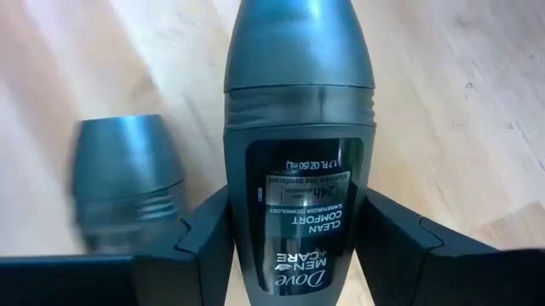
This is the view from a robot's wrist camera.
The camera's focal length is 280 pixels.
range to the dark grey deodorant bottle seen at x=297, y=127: 0.071 metres
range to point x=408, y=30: 0.127 metres
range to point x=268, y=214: 0.076 metres
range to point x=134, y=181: 0.102 metres
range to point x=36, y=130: 0.148 metres
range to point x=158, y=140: 0.111 metres
